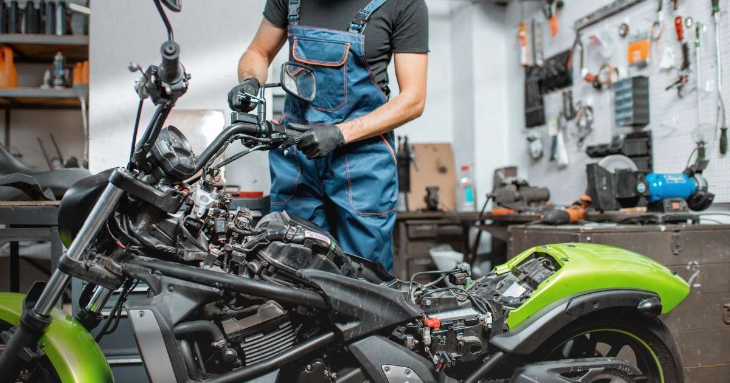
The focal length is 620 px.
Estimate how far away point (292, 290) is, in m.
1.136
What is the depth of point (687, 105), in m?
2.443
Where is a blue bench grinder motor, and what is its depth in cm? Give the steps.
Position in the image: (646, 186)
Edges: (588, 183), (714, 194)
Span in the image = √((714 - 588)² + (194 - 183)²) = 126 px
Physical span ≈ 41.5 cm
Distance from the camera = focal length × physical span / span in the image = 620 × 41.5 / 126 = 204.2 cm
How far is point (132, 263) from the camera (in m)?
1.117
